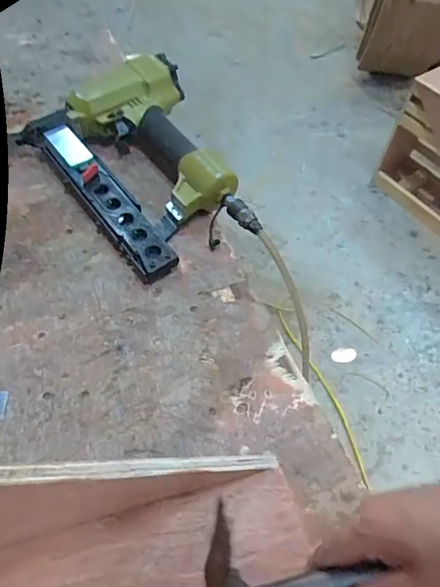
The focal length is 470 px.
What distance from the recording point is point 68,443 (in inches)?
16.73

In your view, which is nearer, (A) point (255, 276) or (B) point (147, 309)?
(B) point (147, 309)

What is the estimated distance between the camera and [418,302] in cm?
142.6

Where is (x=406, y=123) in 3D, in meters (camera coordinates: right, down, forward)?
(0.595, -0.542, 1.483)

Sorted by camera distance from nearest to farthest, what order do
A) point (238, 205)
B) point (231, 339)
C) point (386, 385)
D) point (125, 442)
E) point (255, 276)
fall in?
point (125, 442) < point (231, 339) < point (238, 205) < point (386, 385) < point (255, 276)

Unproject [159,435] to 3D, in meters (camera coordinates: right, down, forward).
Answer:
(-0.056, 0.132, 0.432)

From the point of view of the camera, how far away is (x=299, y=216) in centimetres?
156.7

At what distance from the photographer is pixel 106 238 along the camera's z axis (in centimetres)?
55.1

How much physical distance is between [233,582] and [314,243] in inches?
51.09

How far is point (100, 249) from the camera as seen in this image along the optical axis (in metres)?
0.546

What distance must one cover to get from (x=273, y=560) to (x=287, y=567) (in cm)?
1.1

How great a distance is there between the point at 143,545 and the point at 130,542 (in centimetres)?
1.0

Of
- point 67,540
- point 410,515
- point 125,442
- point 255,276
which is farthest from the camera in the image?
point 255,276

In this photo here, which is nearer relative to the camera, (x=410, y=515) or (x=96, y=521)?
(x=410, y=515)

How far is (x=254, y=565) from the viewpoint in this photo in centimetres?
36.7

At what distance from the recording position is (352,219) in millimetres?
1613

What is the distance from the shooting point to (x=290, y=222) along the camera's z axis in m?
1.553

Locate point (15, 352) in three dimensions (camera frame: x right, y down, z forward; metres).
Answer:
(-0.206, 0.059, 0.467)

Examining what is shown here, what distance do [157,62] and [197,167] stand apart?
0.620 feet

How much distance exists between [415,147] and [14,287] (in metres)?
1.584

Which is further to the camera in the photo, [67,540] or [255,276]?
[255,276]

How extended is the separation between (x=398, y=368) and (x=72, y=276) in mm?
1049

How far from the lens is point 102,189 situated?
564 mm
